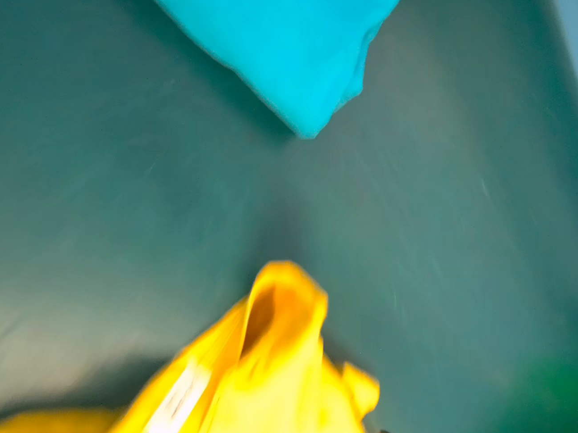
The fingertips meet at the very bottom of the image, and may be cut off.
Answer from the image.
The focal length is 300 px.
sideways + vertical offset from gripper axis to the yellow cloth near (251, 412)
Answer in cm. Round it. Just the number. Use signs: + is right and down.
(-1, 6)
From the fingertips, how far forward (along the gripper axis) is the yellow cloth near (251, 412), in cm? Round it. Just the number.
5
